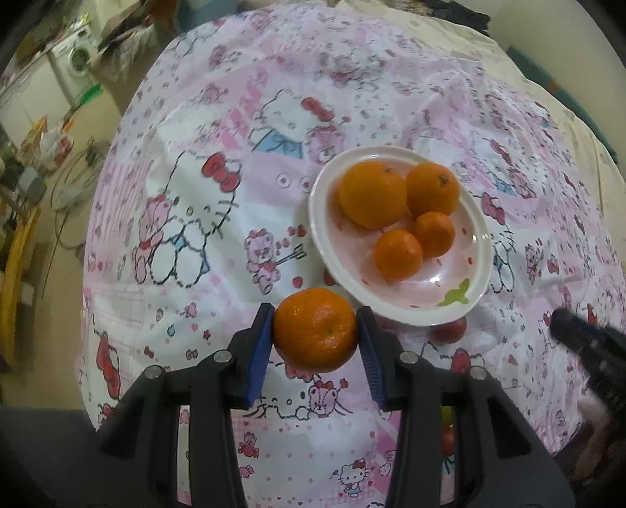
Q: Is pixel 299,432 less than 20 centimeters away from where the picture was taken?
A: yes
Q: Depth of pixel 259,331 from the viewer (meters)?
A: Maybe 0.090 meters.
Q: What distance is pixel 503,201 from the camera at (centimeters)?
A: 25.6 centimeters.
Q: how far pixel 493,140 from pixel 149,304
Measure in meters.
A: I'd say 0.533 meters.
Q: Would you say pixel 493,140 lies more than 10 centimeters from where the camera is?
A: yes
